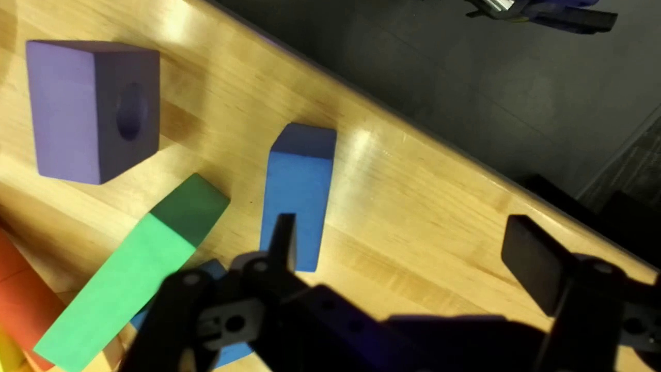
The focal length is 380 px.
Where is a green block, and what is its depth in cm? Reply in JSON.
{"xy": [166, 236], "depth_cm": 23.0}
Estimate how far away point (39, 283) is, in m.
0.303
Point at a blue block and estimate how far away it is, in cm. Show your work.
Location: (299, 171)
Endpoints: (265, 192), (327, 201)
Apparent span = √((327 - 265)² + (201 - 192)²) = 63 px
Physical span ≈ 3.6 cm
Distance = focal length · physical span / apparent span = 380 · 3.6 / 63 = 21.7 cm
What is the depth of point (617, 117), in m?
1.256
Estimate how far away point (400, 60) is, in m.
1.223
